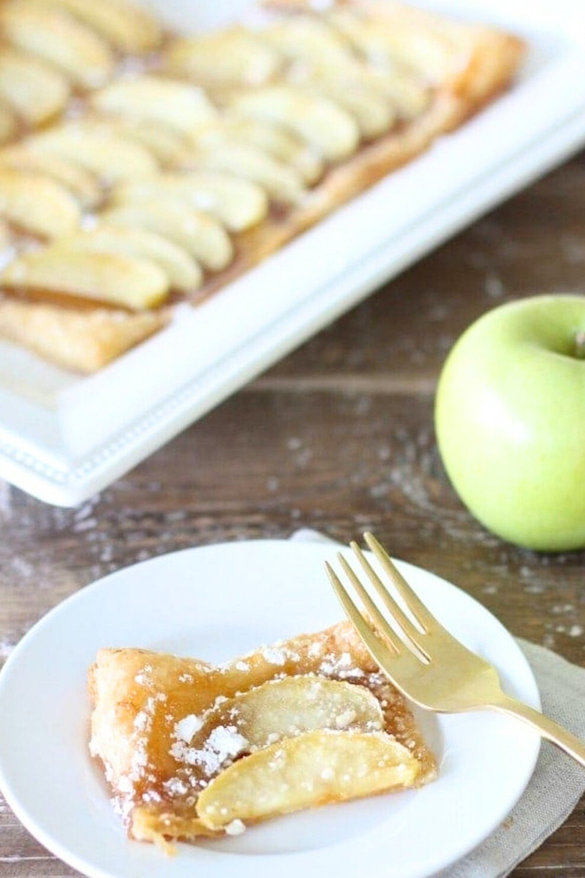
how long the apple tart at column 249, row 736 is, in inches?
Approximately 3.6 inches.
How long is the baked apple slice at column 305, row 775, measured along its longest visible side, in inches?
Approximately 2.4 inches.
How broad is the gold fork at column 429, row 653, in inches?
Approximately 0.9 inches.
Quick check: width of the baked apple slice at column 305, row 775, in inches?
Approximately 0.8 inches.
